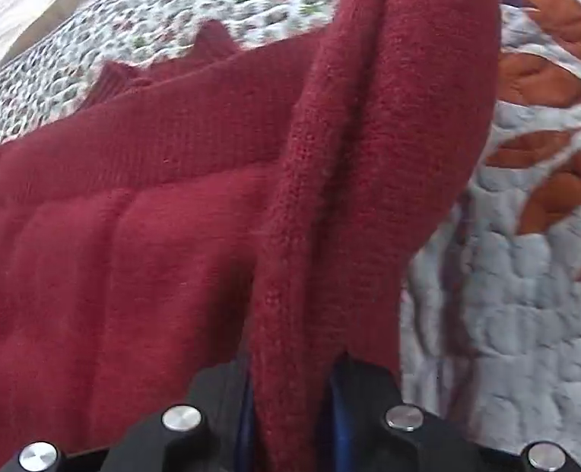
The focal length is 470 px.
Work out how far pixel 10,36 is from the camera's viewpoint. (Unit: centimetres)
51.8 cm.
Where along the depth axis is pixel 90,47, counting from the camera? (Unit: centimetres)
36.3 cm.
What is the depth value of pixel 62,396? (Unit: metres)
0.232 m.
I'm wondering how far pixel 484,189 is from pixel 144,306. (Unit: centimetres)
16.9 cm.
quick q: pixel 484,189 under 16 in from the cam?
Yes.
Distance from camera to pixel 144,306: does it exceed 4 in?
Yes.
